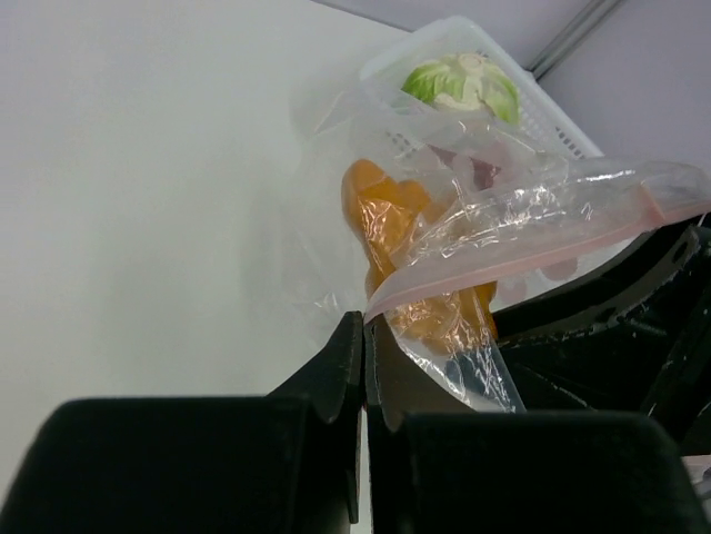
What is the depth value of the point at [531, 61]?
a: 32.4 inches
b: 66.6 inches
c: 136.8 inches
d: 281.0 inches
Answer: a
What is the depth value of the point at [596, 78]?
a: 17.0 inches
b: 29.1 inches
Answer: b
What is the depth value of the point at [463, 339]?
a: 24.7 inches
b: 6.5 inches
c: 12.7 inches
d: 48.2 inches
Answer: b
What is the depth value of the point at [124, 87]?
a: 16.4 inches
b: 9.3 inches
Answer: a
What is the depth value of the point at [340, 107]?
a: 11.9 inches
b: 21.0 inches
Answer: b
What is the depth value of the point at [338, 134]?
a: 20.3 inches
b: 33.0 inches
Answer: a
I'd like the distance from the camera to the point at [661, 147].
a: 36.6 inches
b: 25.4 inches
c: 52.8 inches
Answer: b
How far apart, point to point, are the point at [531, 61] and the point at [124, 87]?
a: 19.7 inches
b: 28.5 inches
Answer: b
